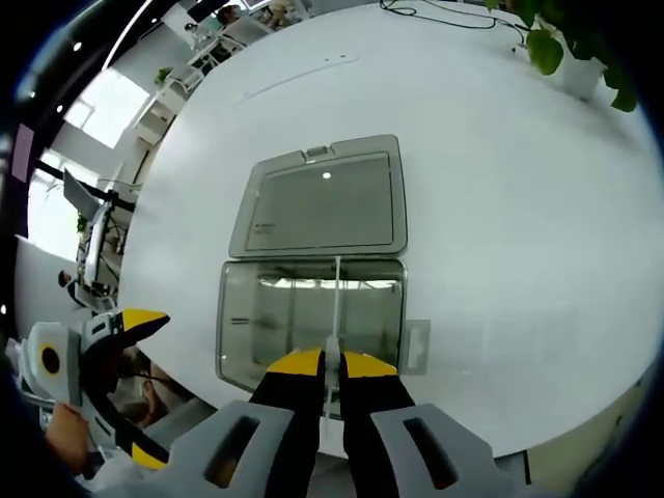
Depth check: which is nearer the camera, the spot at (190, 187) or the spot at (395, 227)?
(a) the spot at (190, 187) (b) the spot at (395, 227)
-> (b) the spot at (395, 227)
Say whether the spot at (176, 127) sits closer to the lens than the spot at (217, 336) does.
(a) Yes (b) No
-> (b) No
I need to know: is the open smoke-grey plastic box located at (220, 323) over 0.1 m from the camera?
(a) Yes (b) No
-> (a) Yes
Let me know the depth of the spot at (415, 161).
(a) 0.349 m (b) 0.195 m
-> (b) 0.195 m
